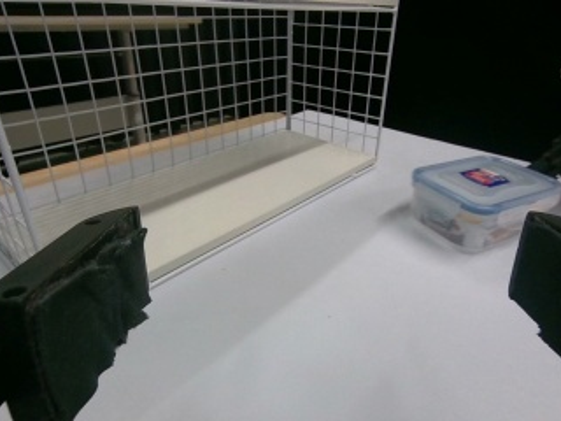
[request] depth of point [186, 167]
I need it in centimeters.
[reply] 45.0
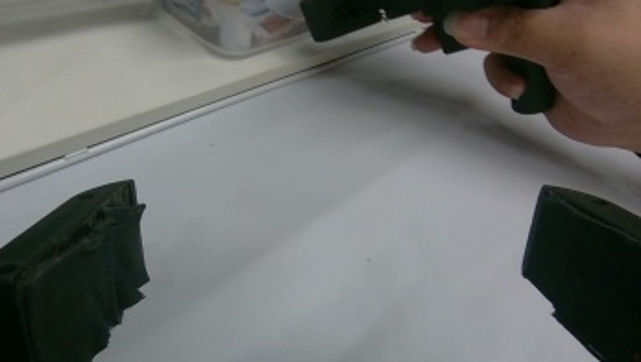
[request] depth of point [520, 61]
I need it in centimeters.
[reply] 22.6
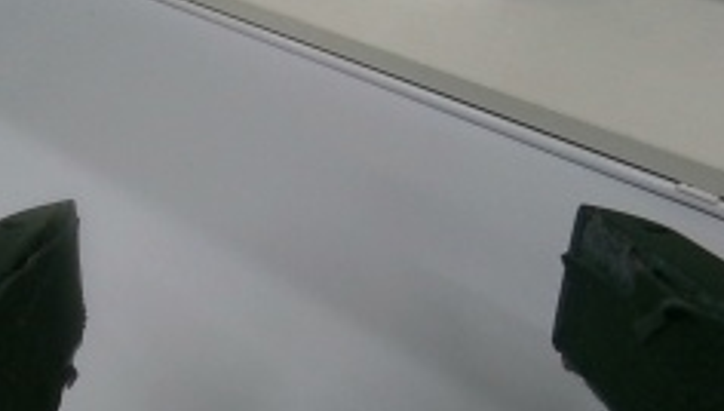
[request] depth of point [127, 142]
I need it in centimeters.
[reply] 21.7
